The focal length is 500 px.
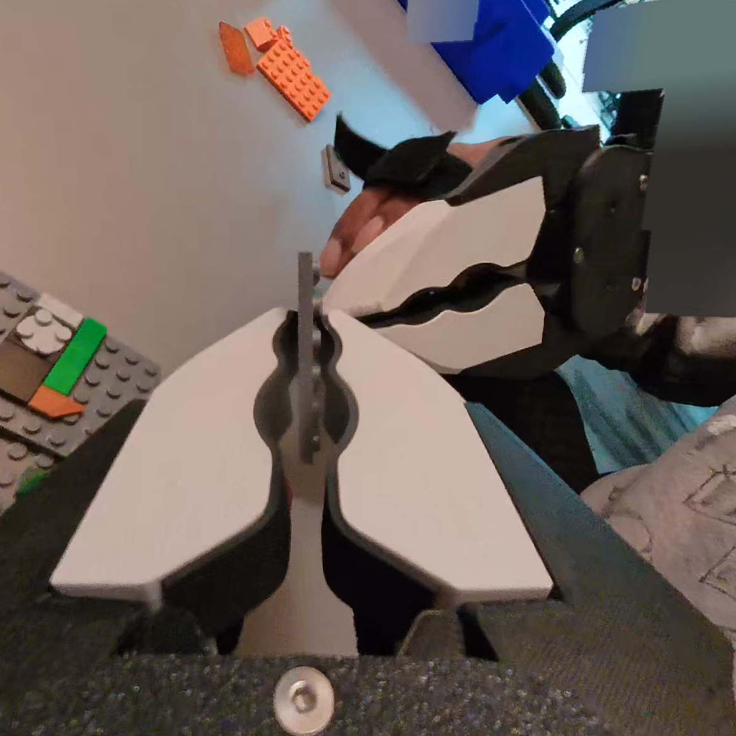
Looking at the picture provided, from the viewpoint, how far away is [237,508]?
0.236ft

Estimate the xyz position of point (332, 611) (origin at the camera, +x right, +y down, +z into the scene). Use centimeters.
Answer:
(-1.6, 9.8, 20.6)

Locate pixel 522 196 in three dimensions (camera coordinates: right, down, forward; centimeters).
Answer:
(5.1, -5.8, 17.6)

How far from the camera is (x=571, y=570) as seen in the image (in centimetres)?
7.0

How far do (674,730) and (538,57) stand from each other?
707mm

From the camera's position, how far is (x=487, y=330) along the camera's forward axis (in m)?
0.185

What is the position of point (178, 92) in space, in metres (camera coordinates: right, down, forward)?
(-0.101, -0.145, 0.251)

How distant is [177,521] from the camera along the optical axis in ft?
0.226

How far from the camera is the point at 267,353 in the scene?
10.5 centimetres

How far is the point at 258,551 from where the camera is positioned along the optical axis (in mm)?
69

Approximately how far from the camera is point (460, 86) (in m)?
0.637

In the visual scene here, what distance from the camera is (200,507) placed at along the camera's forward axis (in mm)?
72

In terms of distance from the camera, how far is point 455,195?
0.531ft
